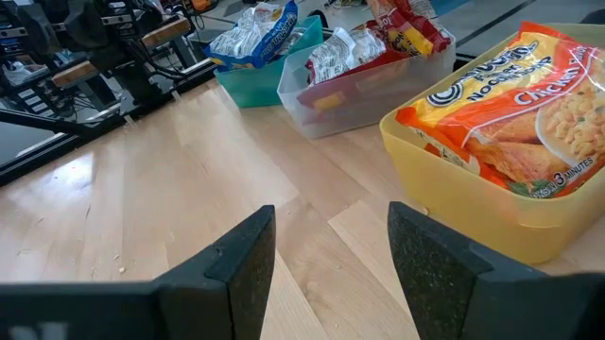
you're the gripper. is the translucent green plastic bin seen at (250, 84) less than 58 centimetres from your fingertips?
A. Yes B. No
A.
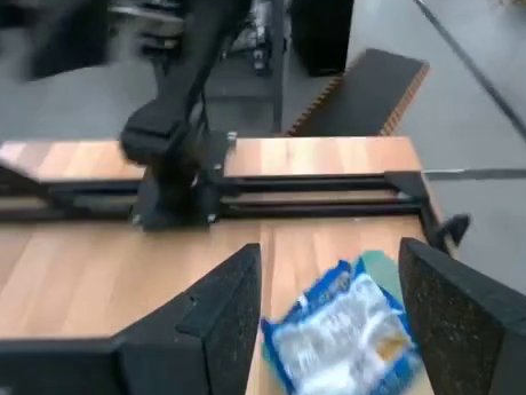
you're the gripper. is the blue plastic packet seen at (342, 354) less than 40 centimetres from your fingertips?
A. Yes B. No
A.
